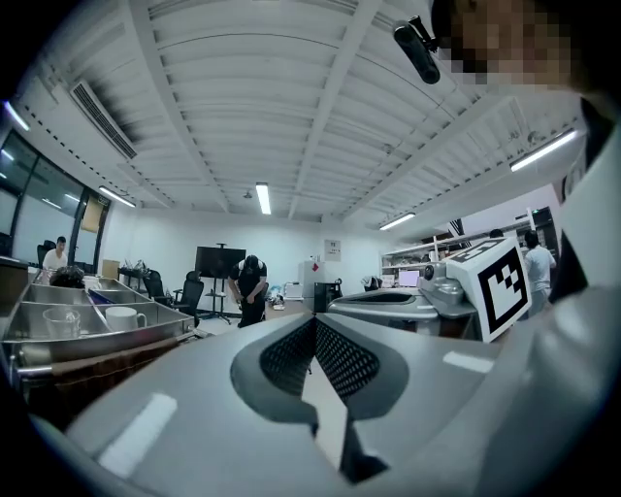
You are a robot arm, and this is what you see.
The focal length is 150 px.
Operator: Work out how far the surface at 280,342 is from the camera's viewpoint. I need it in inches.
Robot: 2.8 inches
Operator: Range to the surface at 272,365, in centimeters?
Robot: 6.2 centimeters
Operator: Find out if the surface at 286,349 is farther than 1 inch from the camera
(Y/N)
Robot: Y
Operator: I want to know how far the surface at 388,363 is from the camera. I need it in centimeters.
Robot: 4.8 centimeters
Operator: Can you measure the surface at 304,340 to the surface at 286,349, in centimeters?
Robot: 1.8 centimeters
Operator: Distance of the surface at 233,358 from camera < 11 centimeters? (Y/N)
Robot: Y
